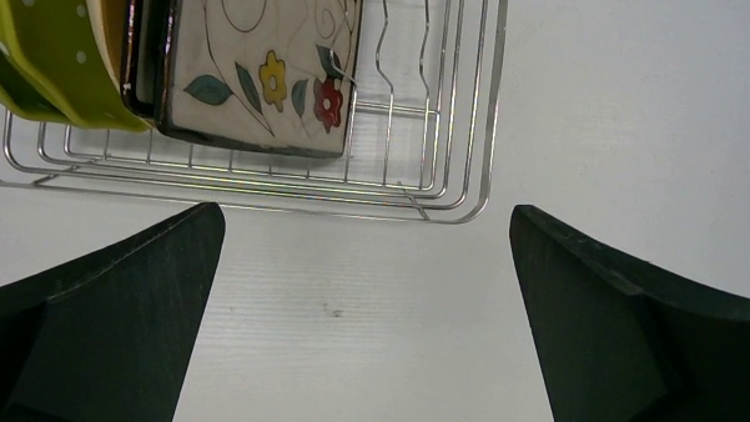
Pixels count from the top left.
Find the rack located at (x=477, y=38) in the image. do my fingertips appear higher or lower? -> The fingertips are lower in the image.
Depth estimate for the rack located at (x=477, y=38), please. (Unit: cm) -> Somewhere near 42.8 centimetres.
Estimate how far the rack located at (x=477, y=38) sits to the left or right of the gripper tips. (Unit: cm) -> Roughly 8.5 centimetres right.
